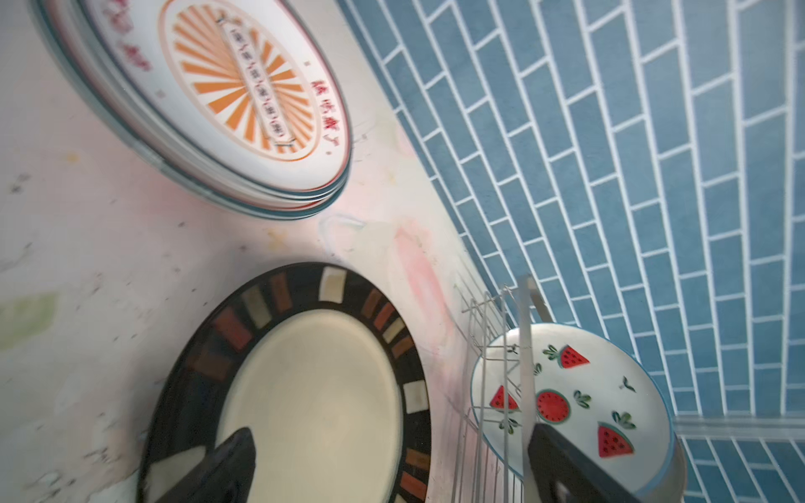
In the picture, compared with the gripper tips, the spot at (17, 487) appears lower.
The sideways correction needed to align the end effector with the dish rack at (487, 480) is 13.7 cm right.
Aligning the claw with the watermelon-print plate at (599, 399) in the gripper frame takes 25.5 cm right and 18.9 cm down.
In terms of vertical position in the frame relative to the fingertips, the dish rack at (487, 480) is further down.
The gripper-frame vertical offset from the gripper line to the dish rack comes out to 32.5 cm down.
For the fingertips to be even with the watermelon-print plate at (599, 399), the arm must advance 17.7 cm.
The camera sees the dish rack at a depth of 39.0 cm.
